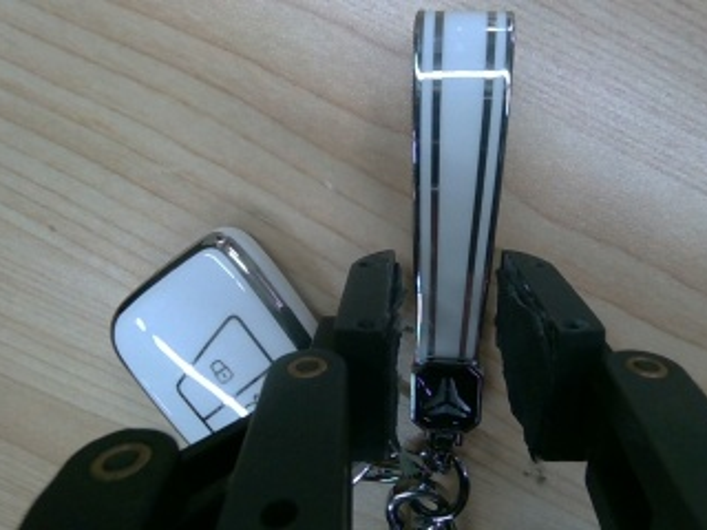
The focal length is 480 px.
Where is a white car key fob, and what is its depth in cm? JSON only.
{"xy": [213, 316], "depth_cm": 10.3}
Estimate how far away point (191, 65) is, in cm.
10.7
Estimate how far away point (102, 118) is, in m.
0.111
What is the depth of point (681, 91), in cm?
10.0
